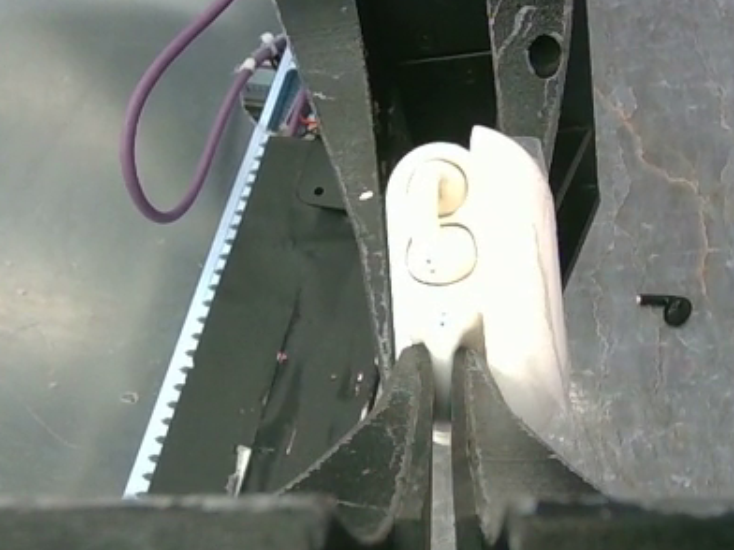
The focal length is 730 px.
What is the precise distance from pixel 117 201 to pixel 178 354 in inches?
4.99

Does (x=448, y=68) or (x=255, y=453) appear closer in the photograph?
(x=448, y=68)

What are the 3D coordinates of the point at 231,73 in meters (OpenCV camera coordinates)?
(-0.098, -0.148, 0.552)

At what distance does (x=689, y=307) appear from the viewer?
41.3 centimetres

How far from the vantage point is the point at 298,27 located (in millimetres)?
170

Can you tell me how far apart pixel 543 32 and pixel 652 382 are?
11.97 inches

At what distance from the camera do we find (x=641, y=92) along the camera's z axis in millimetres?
485

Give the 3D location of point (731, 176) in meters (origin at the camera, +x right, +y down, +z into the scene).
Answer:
(0.235, -0.064, 0.448)

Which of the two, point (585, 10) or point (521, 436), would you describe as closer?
point (521, 436)

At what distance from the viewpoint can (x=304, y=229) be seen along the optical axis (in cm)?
48.5

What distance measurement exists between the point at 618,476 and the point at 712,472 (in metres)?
0.051

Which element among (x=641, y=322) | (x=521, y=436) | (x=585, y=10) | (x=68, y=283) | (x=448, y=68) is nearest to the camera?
(x=521, y=436)

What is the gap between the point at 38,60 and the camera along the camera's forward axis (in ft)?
1.932

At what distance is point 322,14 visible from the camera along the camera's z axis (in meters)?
0.168

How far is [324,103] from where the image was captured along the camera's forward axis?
0.174 metres

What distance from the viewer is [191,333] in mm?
473

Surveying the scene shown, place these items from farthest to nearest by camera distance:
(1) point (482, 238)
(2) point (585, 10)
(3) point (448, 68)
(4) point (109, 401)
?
(4) point (109, 401)
(3) point (448, 68)
(2) point (585, 10)
(1) point (482, 238)

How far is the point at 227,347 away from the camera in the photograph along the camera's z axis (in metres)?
0.463

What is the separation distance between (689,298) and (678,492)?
11.5cm

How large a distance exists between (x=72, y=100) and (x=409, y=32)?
44.8 centimetres

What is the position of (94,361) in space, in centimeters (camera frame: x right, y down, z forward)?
(-16.8, 5.4, 47.8)

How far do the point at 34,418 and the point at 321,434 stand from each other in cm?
17.9

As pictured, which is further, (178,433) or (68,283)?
(68,283)
